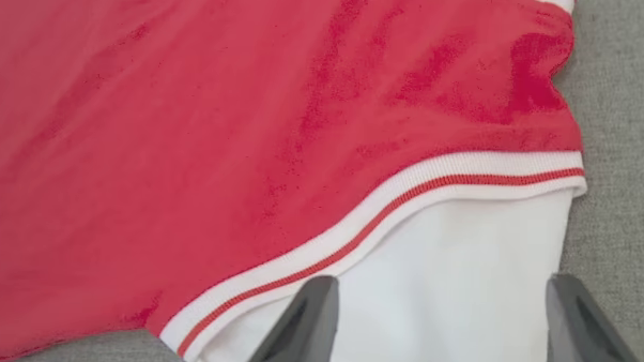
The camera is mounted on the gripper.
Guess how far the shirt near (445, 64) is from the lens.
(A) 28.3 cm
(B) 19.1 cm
(B) 19.1 cm
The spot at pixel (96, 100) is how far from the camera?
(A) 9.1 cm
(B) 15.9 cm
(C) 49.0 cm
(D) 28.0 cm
(D) 28.0 cm
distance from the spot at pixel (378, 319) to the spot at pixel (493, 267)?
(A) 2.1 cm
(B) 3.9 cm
(B) 3.9 cm
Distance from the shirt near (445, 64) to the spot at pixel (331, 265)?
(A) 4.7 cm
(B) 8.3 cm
(B) 8.3 cm
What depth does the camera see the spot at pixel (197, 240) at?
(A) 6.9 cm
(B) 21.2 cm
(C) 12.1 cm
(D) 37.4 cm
(B) 21.2 cm
